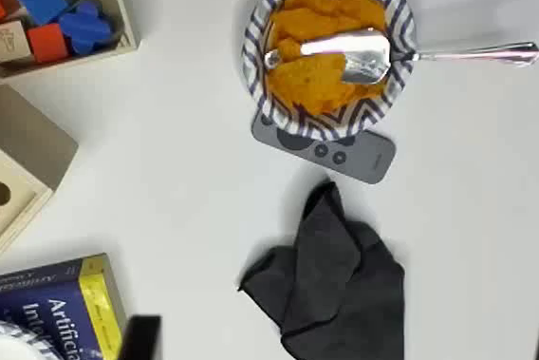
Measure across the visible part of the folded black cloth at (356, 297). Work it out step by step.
True size ~ 14.6 cm
Edge pixels: (290, 354), (398, 262)
Apparent size = sqrt((398 - 290)**2 + (354 - 262)**2) = 142 px
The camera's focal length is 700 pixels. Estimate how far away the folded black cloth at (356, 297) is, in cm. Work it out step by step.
Distance from the camera = focal length * true size / apparent size = 700 * 14.6 / 142 = 72.0 cm
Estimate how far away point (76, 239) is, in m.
0.699
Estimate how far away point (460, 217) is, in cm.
70.7
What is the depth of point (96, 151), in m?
0.663
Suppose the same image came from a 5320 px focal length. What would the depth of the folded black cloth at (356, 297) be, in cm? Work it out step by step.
Distance from the camera = focal length * true size / apparent size = 5320 * 14.6 / 142 = 547.0 cm
